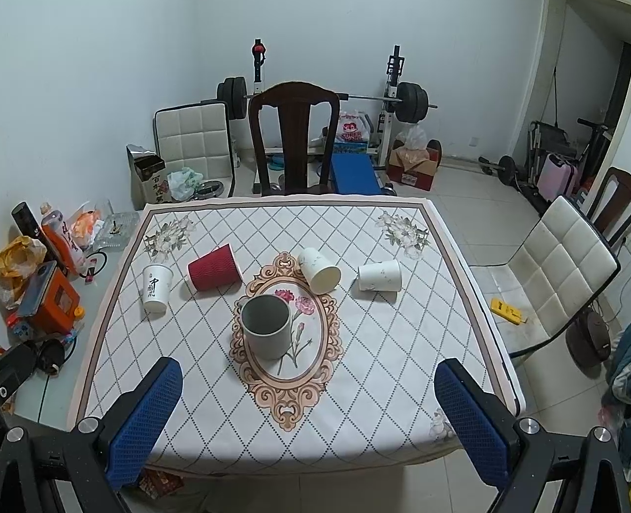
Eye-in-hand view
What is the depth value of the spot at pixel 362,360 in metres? ~0.54 meters.
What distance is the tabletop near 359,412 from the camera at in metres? ~0.47 meters.
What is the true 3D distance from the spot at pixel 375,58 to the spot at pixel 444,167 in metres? ~1.24 meters.
